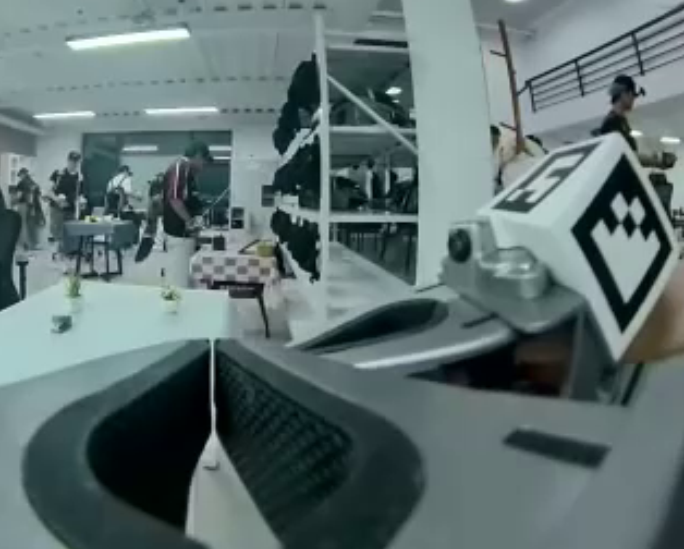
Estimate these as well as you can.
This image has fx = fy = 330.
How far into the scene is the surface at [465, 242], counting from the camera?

195 millimeters, roughly.

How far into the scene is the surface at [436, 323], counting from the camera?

171 millimeters, roughly.

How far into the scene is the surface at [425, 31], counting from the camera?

1355 millimeters, roughly.

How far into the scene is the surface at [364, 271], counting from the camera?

2406 millimeters, roughly.

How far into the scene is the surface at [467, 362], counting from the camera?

157 millimeters, roughly.

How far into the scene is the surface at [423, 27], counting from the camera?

1356 millimeters, roughly.

